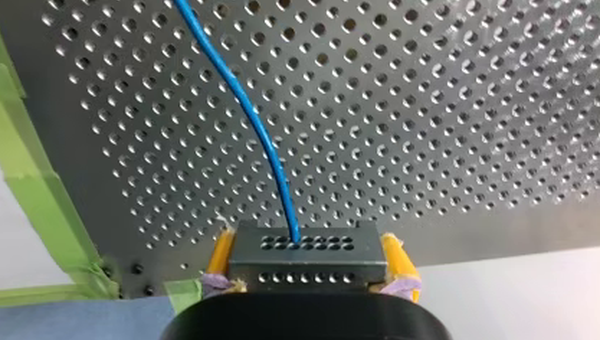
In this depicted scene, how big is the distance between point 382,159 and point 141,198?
7.82 inches

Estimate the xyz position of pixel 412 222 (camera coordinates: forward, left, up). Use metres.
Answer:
(0.379, -0.099, -0.046)

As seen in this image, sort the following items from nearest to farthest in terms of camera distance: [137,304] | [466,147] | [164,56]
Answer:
[164,56], [466,147], [137,304]

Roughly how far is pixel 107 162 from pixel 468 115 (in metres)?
0.275

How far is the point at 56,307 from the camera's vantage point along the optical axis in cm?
43.7

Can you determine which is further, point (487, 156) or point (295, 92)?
point (487, 156)

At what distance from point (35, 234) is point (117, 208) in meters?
0.079

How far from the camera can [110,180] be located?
34.5 centimetres

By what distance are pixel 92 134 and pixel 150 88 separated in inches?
2.33

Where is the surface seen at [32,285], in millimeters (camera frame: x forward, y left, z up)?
(410, 254, -110)

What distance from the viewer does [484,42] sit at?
0.288m

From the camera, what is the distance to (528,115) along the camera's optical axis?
0.323 meters

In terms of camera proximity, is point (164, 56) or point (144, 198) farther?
point (144, 198)

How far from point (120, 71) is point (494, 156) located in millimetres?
283

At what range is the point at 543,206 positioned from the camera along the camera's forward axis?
37.2cm

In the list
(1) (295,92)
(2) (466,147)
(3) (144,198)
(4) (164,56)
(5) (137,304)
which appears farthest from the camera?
(5) (137,304)

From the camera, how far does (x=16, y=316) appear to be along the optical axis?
0.439 metres

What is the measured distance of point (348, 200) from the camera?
36.6 centimetres

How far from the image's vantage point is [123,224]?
14.63 inches

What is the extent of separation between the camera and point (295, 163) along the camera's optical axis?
0.341 m

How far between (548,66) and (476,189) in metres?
0.108

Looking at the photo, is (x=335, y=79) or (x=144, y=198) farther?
(x=144, y=198)

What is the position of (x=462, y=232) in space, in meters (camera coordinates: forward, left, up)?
(0.387, -0.146, -0.056)
